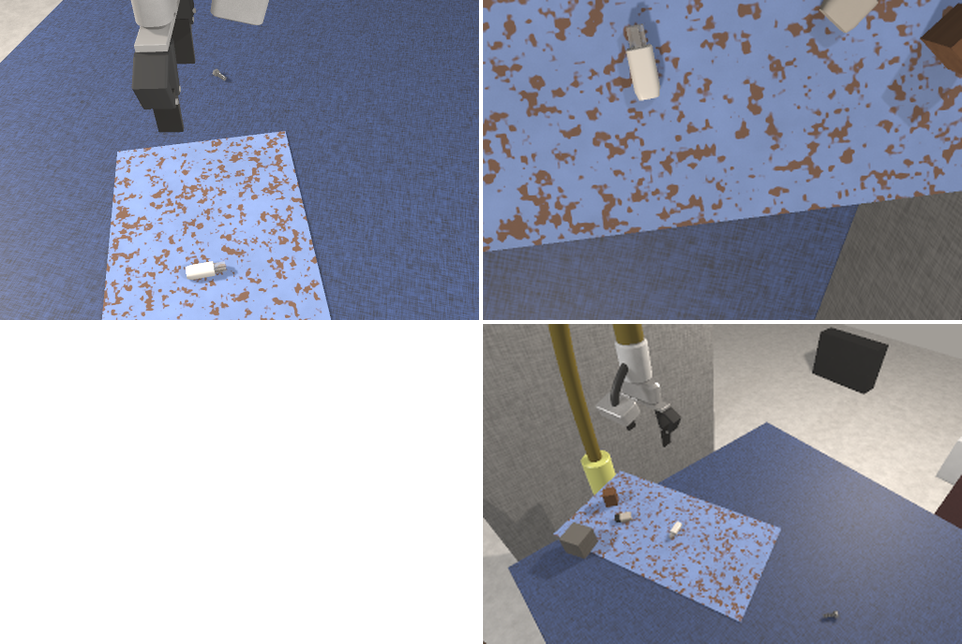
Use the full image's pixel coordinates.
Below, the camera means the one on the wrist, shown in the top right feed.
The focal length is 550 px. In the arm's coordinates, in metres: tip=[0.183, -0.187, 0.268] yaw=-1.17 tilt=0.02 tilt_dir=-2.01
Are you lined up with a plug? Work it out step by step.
Plug: pixel (641, 63)
Going straight down, the gripper lands at: (665, 41)
Offset right in the image: about -0.017 m
Offset up in the image: about -0.014 m
Image right, in the arm's axes = (cos(yaw), sin(yaw)) = (cos(-1.17), sin(-1.17)) = (0.390, -0.921)
Image up, in the arm's axes = (-sin(yaw), cos(yaw)) = (0.921, 0.390)
Move = offset right * image right + offset up * image up = -0.017 * (0.390, -0.921) + (-0.014) * (0.921, 0.390) = (-0.020, 0.010) m
New position = tip + move = (0.183, -0.187) + (-0.020, 0.010) = (0.163, -0.177) m
Length of the move = sqrt((-0.020)^2 + 0.010^2) = 0.022 m
Lined up (within 0.02 m)? 0.022 >= 0.02, so no
